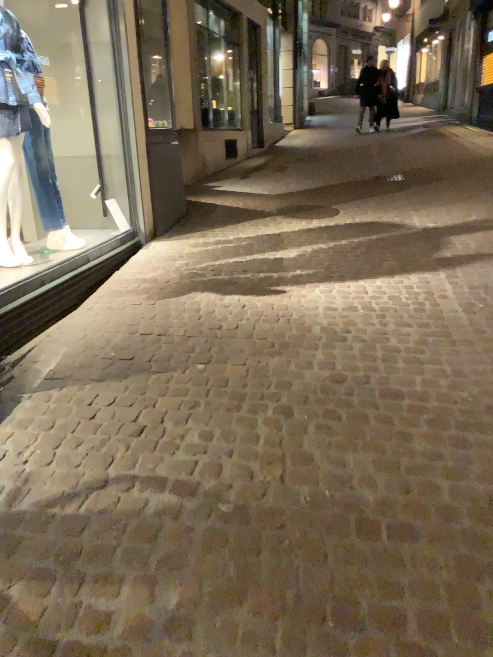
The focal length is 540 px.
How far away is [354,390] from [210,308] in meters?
1.29

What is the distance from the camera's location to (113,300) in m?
3.68

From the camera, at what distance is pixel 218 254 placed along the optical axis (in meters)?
4.60

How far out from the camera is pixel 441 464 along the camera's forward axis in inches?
79.4

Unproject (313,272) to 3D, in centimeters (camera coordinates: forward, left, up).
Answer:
(412, -52, 37)

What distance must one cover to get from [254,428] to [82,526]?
2.57 feet

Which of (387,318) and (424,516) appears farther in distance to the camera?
(387,318)

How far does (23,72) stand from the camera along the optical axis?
3369 millimetres

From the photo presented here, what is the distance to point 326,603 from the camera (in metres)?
1.48

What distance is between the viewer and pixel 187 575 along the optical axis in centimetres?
158

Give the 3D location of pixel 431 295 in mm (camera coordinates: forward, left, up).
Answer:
(3572, -1224, 172)

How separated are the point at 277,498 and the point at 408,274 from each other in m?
2.55

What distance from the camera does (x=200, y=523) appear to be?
1.77 m

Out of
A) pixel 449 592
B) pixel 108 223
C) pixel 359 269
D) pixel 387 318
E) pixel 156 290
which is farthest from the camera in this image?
pixel 108 223

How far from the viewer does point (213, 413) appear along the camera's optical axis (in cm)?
238

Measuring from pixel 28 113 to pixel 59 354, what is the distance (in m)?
1.62

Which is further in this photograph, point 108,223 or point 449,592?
point 108,223

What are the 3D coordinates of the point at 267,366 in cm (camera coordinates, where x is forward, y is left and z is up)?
(275, -11, -23)

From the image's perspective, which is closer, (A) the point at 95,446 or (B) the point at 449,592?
(B) the point at 449,592

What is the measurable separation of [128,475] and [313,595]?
0.83 metres

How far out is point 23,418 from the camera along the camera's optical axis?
2.39 m

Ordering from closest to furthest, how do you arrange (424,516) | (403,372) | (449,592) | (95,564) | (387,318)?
(449,592) < (95,564) < (424,516) < (403,372) < (387,318)

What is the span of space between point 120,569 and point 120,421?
82 cm
